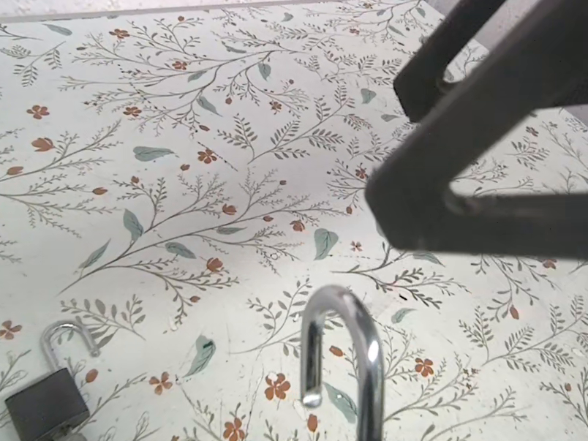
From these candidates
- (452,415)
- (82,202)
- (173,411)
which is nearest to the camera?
(173,411)

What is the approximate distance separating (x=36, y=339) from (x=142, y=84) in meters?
0.26

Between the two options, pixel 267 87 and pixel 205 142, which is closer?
pixel 205 142

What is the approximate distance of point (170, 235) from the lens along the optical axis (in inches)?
14.35

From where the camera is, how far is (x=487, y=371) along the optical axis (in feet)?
1.13

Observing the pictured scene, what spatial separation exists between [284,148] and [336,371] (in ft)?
0.69

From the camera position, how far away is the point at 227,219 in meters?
0.39

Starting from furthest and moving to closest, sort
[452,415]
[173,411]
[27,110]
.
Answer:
[27,110] > [452,415] > [173,411]

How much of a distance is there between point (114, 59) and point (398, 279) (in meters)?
0.34

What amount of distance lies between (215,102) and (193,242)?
6.69 inches

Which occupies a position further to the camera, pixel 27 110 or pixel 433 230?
pixel 27 110

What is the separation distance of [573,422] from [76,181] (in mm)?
393

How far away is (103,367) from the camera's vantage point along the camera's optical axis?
0.959ft

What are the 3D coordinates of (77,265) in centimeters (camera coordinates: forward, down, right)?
(33.2, 2.7, -14.2)

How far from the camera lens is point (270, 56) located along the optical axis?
0.56m

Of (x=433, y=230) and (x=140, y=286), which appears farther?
(x=140, y=286)

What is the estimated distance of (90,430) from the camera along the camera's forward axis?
0.27m

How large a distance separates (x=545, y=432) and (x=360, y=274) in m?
0.16

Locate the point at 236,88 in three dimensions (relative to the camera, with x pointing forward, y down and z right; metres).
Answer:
(0.504, -0.128, -0.059)

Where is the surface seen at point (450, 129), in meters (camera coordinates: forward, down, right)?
(0.083, -0.015, 0.027)

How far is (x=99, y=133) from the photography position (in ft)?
1.37

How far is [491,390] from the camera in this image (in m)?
0.34

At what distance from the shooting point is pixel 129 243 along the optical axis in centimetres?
35.3
